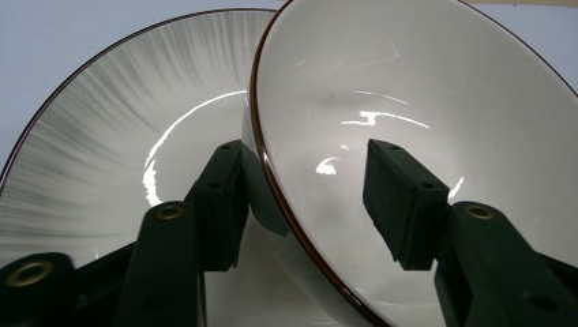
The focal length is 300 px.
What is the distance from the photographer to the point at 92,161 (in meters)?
0.107

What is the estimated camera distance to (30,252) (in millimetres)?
84

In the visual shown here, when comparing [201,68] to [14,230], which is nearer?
[14,230]

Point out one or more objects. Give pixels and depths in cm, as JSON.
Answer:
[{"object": "bowl", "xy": [421, 108], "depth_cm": 12.8}, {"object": "plate", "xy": [116, 143], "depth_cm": 11.5}]

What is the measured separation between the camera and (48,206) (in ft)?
0.303

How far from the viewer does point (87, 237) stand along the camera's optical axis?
0.099m

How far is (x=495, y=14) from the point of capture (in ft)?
0.810

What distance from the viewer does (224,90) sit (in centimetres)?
14.2

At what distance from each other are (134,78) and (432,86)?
0.398ft

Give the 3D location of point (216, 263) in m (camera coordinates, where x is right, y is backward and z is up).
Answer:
(-0.017, -0.067, -0.023)

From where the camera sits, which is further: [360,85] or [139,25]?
[139,25]

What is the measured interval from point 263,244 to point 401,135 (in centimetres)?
7.6

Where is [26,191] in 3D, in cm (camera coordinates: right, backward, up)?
(-7.9, -8.8, -0.8)

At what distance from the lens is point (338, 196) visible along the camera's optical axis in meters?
0.118

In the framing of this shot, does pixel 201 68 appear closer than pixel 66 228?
No

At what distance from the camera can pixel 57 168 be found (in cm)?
9.7

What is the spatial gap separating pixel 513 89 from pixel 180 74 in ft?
0.435

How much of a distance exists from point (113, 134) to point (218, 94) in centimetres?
4.9
